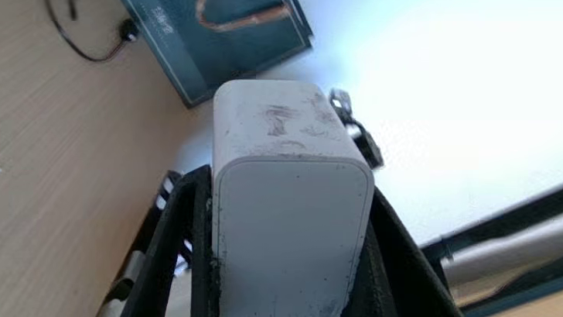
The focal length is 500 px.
Q1. Tell me how far into the scene the surface at (124, 153) sits, measured from the camera. (in cm) Format: JSON
A1. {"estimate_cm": 68.9}

Q2. Tell me how far into the scene the surface at (381, 74) sits, measured from the camera. (in cm) Format: JSON
A2. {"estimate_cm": 93.4}

Q3. Tell me how far into the scene the surface at (16, 44) sits, measured from the camera. (in cm) Format: JSON
A3. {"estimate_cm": 56.3}

Q4. Tell me how far into the scene the surface at (329, 43) sits, measured from the camera. (in cm) Format: JSON
A4. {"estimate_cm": 91.1}

Q5. Tell me how far into the scene the surface at (32, 53) sits, measured from the camera. (in cm) Format: JSON
A5. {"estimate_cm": 58.4}

Q6. Tell me how far into the scene the surface at (7, 290) sits, measured from the camera. (in cm) Format: JSON
A6. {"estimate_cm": 42.0}

Q7. Quick one: depth of the surface at (448, 49)? (in cm) Format: JSON
A7. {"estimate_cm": 90.4}

